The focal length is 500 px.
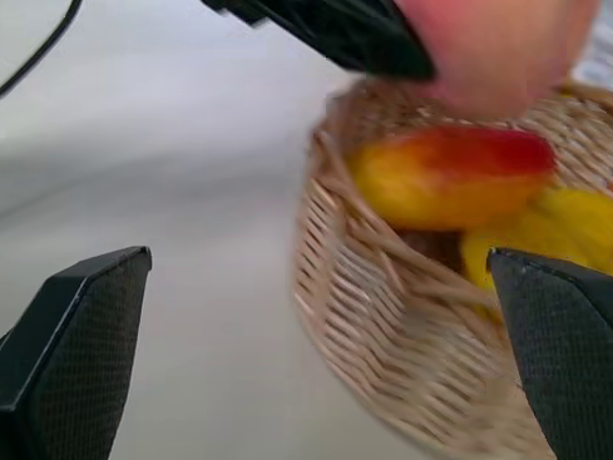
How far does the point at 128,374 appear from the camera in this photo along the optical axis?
86mm

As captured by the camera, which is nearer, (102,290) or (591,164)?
(102,290)

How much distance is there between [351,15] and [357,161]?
3.65 inches

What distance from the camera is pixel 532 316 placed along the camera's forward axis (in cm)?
8.9

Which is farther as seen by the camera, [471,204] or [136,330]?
[471,204]

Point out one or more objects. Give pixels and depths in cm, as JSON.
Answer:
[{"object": "mango", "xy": [449, 177], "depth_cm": 22.2}]

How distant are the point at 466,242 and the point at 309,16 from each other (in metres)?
0.152

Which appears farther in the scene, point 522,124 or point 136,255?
point 522,124

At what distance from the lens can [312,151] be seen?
0.218 meters

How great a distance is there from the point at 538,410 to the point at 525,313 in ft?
0.055

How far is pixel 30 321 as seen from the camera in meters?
0.065

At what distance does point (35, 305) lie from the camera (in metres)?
0.068

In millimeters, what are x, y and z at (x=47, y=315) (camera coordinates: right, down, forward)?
(-36, 12, 66)

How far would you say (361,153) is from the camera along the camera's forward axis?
0.240 metres

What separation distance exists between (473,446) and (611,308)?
0.148m

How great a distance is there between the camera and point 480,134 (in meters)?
0.237

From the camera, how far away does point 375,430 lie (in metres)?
0.221

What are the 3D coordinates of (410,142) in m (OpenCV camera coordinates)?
(0.048, -0.040, 0.232)
